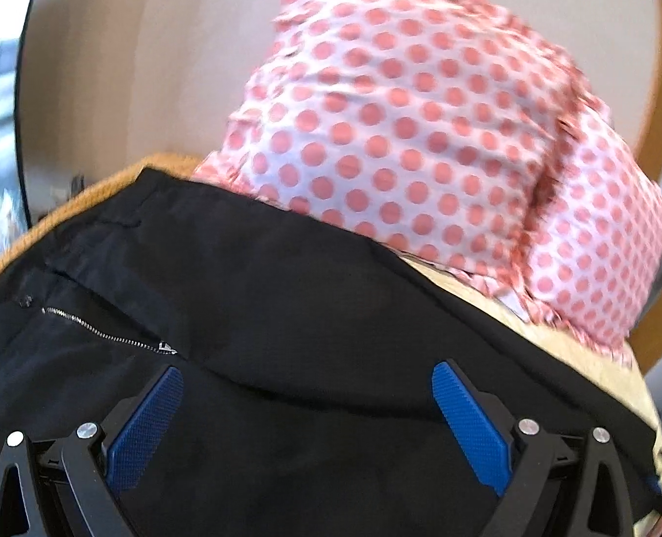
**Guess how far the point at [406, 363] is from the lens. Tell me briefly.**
Around 0.223 m.

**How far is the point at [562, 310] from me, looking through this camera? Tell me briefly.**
Estimated at 0.413 m.

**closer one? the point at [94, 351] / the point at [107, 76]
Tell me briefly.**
Going with the point at [94, 351].

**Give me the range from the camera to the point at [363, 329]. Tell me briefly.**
The point at [363, 329] sits about 0.240 m away.

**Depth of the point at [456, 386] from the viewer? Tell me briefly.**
The point at [456, 386] sits about 0.093 m away.

